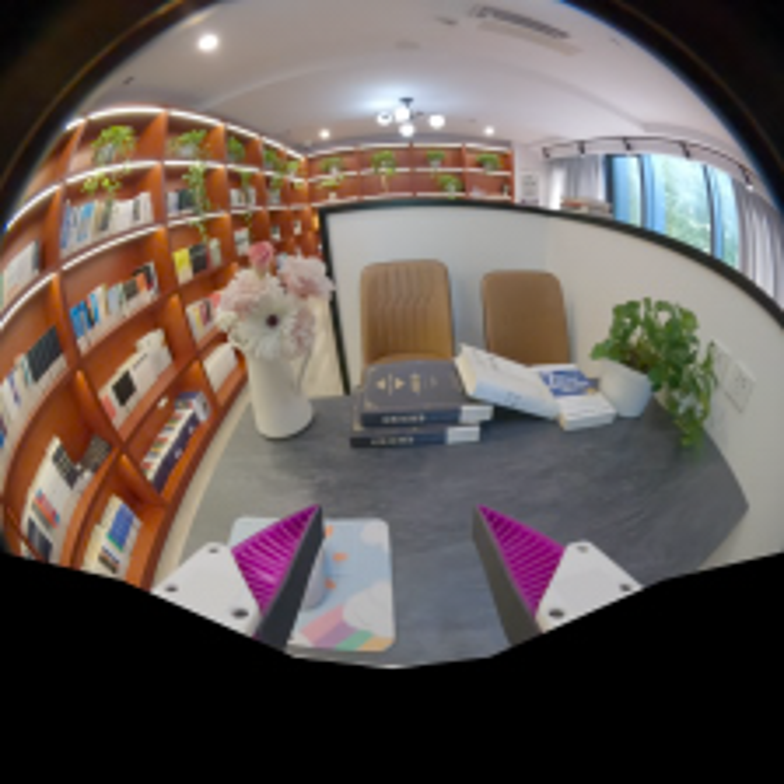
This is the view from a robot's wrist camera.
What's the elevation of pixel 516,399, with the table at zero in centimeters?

6.6 centimetres.

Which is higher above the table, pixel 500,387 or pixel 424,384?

Pixel 500,387.

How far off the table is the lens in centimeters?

39.8 centimetres.

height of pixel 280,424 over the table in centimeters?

3.4 centimetres.

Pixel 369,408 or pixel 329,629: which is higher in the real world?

Pixel 369,408.

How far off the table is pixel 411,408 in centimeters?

6.6 centimetres.

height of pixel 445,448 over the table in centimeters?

0.0 centimetres.

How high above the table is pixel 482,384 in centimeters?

10.3 centimetres.

